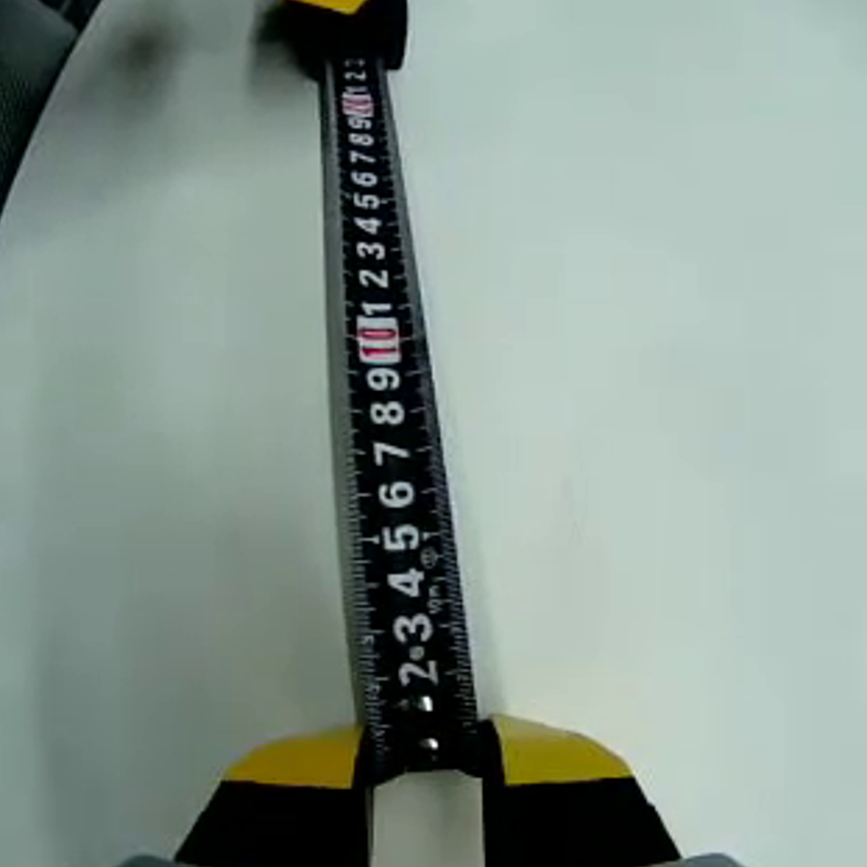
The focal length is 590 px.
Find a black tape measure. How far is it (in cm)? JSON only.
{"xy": [402, 578], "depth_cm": 12.6}
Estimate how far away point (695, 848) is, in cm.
10.8
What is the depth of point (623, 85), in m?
0.190
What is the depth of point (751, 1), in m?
0.219
